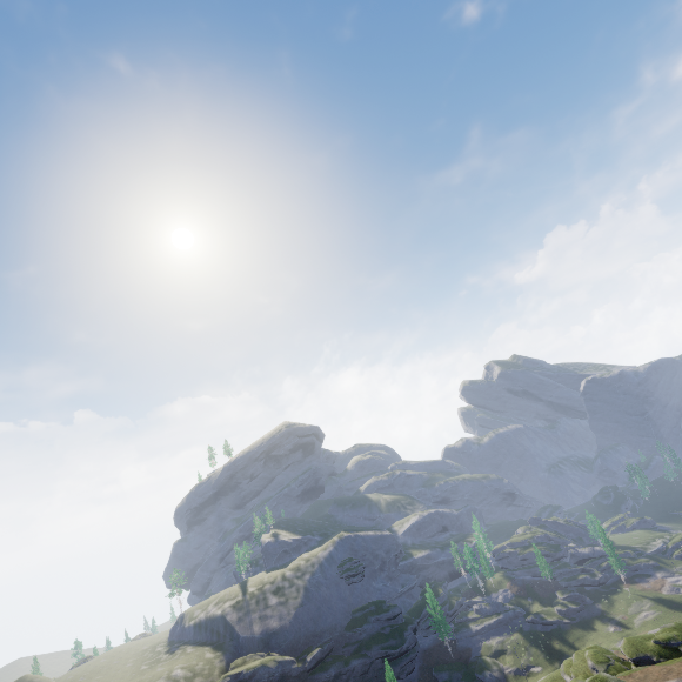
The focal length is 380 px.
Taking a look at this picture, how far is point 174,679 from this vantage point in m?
74.2

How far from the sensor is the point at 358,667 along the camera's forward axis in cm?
7675

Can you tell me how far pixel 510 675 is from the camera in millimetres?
74625

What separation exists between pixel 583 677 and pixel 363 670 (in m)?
53.6

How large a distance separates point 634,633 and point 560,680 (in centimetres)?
2917

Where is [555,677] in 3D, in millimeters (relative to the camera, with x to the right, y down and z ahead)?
(34142, 53536, 56501)

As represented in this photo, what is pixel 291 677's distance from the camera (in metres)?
72.7

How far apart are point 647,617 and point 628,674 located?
171ft

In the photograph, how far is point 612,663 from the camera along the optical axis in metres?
40.5

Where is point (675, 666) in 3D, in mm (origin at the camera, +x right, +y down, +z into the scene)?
(35000, 34055, 36881)

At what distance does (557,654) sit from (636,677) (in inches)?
1996

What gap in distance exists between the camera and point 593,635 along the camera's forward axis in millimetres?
75443

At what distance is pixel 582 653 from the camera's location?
143ft

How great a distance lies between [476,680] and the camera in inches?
2955

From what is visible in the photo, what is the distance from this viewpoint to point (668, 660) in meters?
38.5

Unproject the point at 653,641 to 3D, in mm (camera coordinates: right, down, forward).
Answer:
(35824, 34520, 40623)
